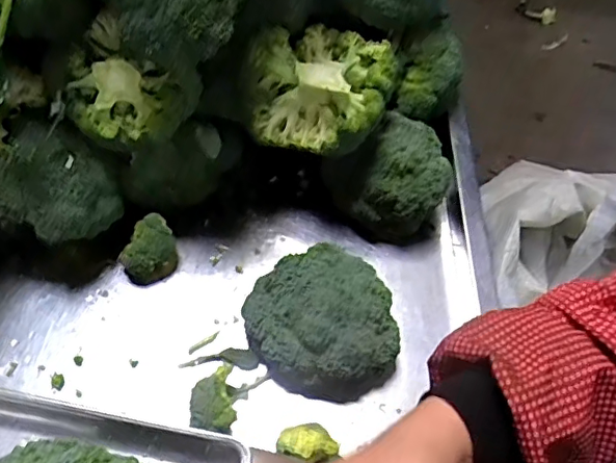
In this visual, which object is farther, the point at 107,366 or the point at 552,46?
the point at 552,46

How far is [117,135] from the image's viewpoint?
51.3cm

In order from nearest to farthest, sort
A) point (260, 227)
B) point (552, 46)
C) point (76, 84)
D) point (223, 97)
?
point (76, 84), point (223, 97), point (260, 227), point (552, 46)

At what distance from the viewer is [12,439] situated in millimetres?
388

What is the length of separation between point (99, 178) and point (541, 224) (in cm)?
71.5

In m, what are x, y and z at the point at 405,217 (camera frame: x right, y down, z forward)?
(0.097, -0.013, 0.594)

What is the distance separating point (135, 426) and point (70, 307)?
21.2 centimetres

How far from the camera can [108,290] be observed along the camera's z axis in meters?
0.570

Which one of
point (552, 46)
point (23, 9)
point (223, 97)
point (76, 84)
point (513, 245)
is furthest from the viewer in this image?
point (552, 46)

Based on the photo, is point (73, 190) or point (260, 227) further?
point (260, 227)

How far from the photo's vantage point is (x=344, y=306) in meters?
0.489

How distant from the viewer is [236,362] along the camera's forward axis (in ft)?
1.755

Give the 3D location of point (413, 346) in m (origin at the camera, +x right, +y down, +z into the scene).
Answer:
(0.102, 0.113, 0.573)

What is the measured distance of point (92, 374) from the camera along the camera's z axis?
525mm

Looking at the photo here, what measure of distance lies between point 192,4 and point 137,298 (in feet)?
0.959

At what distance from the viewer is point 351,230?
629 mm

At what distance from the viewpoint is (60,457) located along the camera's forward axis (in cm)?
28.1

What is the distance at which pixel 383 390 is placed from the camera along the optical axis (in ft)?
1.788

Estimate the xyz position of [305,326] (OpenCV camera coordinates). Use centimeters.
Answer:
(-0.2, 8.1, 49.3)

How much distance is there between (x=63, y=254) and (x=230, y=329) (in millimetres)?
191

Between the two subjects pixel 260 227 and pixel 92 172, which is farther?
pixel 260 227

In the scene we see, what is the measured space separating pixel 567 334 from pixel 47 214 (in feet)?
1.359

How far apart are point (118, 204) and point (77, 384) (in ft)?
0.567
